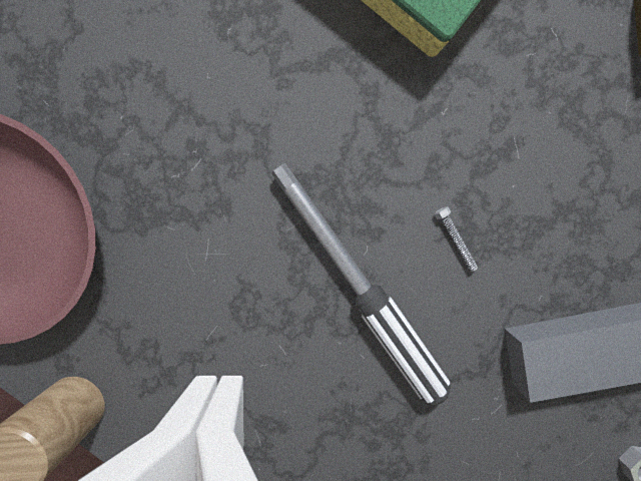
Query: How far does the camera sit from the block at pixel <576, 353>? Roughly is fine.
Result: Looking through the camera, the block at pixel <576, 353> is about 18 centimetres away.
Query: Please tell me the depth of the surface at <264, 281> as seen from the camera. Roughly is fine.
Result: From where the picture was taken, the surface at <264, 281> is about 20 centimetres away.
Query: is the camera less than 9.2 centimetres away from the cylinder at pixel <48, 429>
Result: no
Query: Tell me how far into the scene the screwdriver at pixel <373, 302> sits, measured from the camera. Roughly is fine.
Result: The screwdriver at pixel <373, 302> is at a depth of 18 centimetres.
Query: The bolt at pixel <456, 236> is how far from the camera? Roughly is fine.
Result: In this image, the depth of the bolt at pixel <456, 236> is roughly 19 centimetres.
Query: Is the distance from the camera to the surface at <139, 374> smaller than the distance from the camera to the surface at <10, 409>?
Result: yes
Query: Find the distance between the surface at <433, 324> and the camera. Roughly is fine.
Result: The camera sees the surface at <433, 324> at a depth of 20 centimetres.
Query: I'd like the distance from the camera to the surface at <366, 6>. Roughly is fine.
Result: The distance from the camera to the surface at <366, 6> is 18 centimetres.
